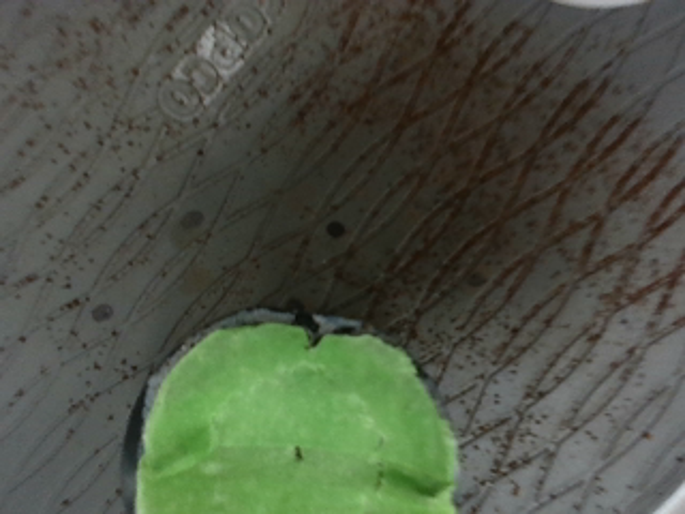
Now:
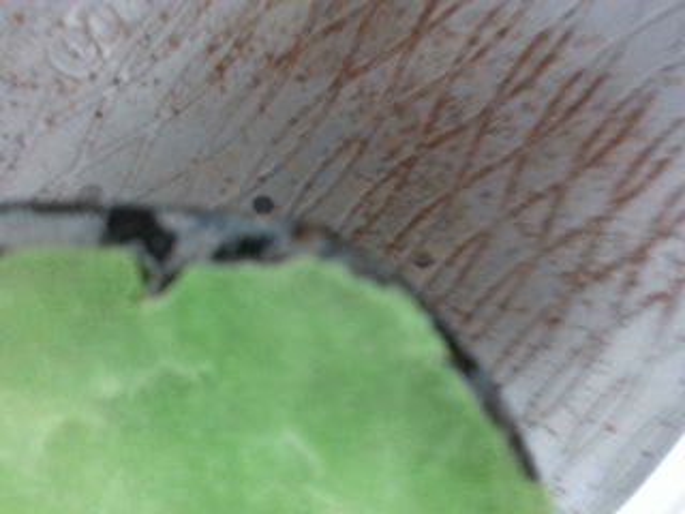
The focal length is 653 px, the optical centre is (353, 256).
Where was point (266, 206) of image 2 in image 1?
[338, 230]
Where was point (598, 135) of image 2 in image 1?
[633, 172]
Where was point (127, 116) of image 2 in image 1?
[223, 154]
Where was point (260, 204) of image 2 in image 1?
[333, 228]
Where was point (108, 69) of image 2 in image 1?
[208, 115]
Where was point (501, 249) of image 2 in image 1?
[545, 271]
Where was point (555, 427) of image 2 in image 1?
[594, 433]
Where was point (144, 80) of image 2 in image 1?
[238, 124]
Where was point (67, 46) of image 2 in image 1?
[174, 95]
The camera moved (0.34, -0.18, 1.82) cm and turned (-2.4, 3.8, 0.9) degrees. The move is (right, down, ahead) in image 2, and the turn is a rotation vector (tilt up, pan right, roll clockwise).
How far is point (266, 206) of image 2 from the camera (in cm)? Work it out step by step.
Match in image 1: (338, 230)
Lens distortion: small
With the camera's turn undone = (338, 230) rotated by (2.4, -3.8, -0.9) degrees = (294, 203)
Disparity in x = 294 - 266 = 28 px
Pixels from centre = 294 - 353 = -59 px
Depth = (focal length * move right - pixels from centre * move ahead) / disparity = (653 * 0.34 - (-59) * 1.82) / 28 = (222.02 - (-107.38)) / 28 = 329.4 / 28 = 11.8 cm
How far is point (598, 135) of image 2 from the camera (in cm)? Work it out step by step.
Match in image 1: (633, 172)
Lens distortion: small
With the camera's turn undone = (633, 172) rotated by (2.4, -3.8, -0.9) degrees = (583, 143)
Disparity in x = 583 - 598 = -15 px
Pixels from centre = 583 - 353 = 230 px
Depth = (focal length * move right - pixels from centre * move ahead) / disparity = (653 * 0.34 - 230 * 1.82) / (-15) = (222.02 - 418.6) / (-15) = -196.58 / (-15) = 13.1 cm
